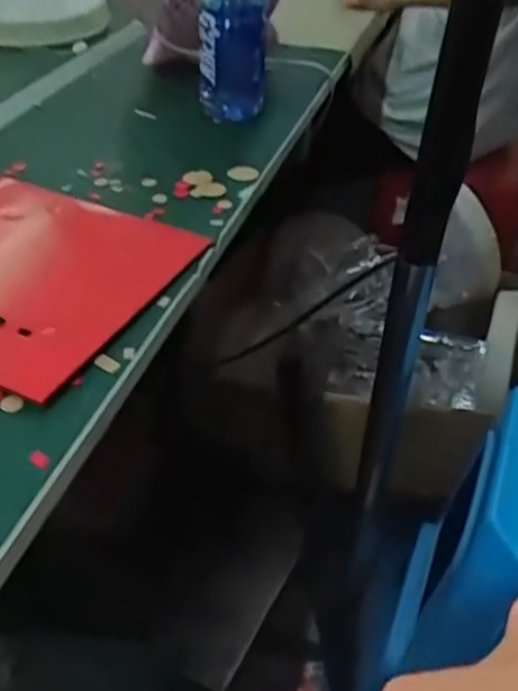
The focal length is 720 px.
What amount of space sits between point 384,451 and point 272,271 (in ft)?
1.057

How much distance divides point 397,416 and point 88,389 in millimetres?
656

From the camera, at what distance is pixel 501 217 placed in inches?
62.14

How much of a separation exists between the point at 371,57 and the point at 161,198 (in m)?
1.012

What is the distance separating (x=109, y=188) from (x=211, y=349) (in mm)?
443

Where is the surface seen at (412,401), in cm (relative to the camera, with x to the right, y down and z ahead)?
(21.7, 7.9, 102.7)

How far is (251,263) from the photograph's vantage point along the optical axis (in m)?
1.128

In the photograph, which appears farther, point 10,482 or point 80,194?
point 80,194

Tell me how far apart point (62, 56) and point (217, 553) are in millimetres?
749

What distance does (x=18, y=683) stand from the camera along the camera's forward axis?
0.837 meters

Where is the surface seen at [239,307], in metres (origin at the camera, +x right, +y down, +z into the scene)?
(-0.030, -0.059, 1.110)

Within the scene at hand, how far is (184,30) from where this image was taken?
2.859 ft

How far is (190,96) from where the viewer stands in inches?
34.07

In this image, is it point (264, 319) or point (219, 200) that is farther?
point (264, 319)

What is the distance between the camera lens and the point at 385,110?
125.8 centimetres

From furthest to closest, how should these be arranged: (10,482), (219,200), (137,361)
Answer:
(219,200) > (137,361) > (10,482)

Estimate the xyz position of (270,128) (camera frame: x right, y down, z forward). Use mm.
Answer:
(13, -256, 839)

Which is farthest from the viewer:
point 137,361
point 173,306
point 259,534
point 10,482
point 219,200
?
point 259,534

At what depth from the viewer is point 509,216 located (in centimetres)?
158.6

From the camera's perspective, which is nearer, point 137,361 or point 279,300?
point 137,361

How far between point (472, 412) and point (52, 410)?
28.04 inches

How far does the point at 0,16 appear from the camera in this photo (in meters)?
1.083

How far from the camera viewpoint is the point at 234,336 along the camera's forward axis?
109.8cm
